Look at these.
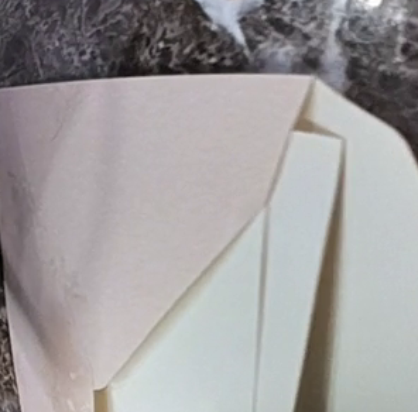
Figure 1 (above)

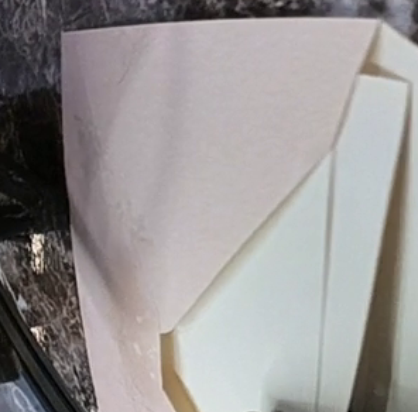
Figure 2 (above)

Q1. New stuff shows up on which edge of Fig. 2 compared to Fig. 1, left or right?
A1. left

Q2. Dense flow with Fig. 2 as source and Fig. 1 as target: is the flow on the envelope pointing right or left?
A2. left

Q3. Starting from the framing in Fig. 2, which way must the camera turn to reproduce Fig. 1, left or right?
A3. right

